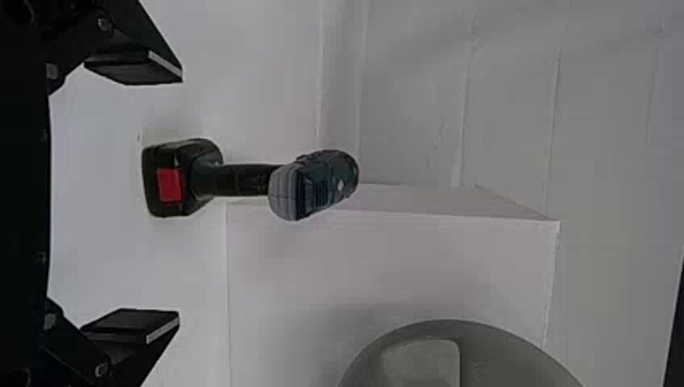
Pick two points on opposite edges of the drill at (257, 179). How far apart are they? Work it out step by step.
Actual size ≈ 18.4 cm
Edges: (143, 177), (356, 182)
Size in pixels = √((356 - 143)² + (182 - 177)²) = 213 px
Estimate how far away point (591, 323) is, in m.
0.962
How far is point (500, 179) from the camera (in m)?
0.959
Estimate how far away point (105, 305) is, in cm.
26.4
